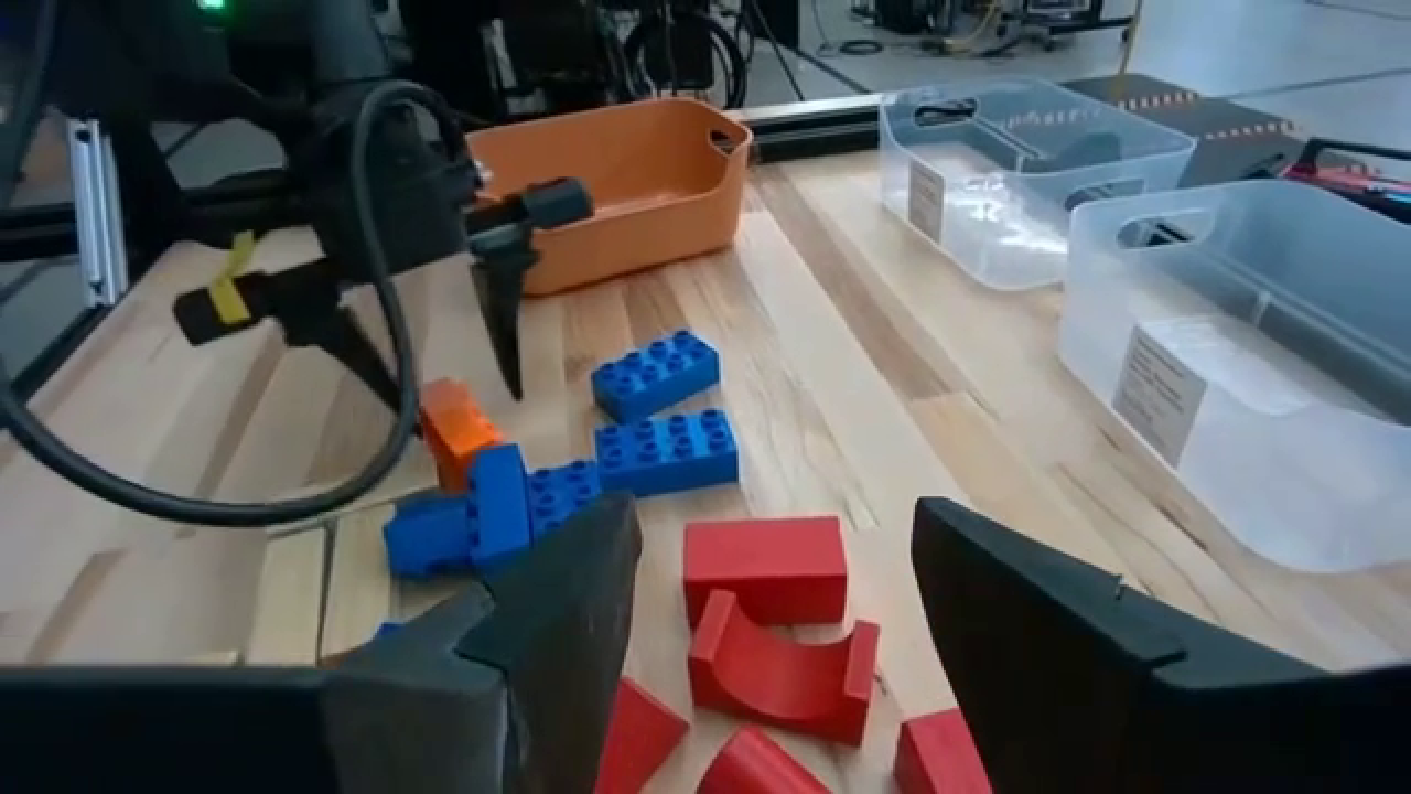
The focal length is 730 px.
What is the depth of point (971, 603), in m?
0.089
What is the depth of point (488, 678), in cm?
5.7
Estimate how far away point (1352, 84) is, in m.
3.216
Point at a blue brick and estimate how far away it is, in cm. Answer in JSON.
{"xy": [669, 371], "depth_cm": 38.5}
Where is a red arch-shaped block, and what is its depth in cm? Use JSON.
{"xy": [790, 684], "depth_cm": 24.9}
